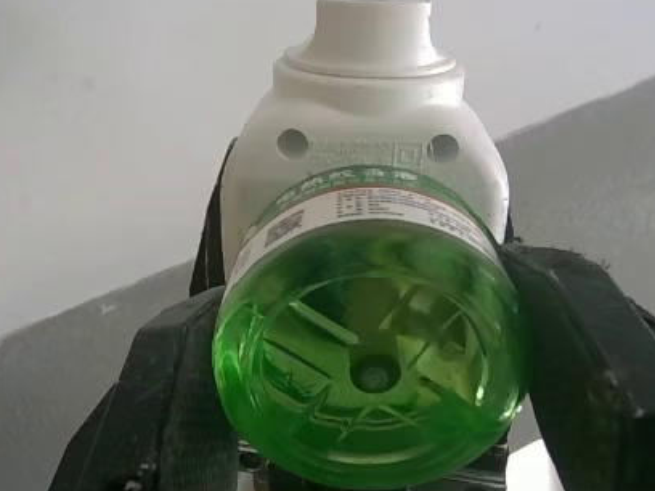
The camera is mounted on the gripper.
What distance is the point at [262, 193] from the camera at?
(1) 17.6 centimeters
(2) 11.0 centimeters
2
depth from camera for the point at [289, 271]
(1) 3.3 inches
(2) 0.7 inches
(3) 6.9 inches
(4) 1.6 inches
1
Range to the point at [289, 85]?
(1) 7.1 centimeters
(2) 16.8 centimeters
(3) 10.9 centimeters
3
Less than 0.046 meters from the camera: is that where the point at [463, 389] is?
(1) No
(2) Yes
1
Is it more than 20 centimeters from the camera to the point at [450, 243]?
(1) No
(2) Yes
1
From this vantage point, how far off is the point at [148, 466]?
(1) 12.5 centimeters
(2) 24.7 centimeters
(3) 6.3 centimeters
3
